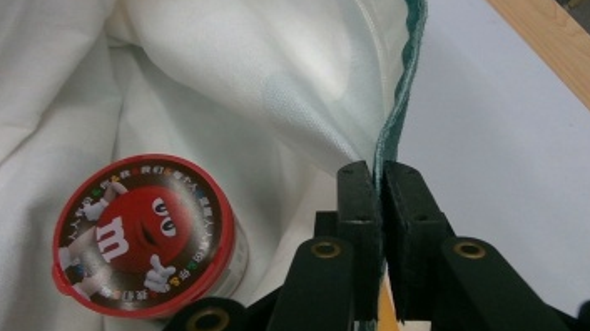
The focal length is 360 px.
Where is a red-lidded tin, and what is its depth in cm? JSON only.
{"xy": [151, 248], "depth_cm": 13.4}
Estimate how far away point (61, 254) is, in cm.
13.2
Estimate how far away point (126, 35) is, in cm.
22.7
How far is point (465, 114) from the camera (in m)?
0.270
